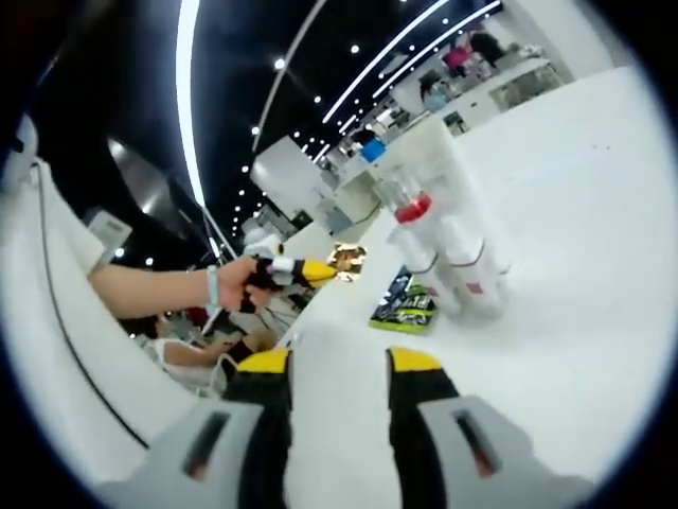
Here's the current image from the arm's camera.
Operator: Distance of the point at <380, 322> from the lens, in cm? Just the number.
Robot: 31.3
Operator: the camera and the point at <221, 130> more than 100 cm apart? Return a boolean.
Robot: true
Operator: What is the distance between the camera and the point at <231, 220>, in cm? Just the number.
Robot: 520.1
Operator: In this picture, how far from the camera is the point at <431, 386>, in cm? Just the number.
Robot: 7.0
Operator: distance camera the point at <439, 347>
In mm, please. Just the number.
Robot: 205
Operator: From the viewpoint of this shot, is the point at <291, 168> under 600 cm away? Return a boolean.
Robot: true
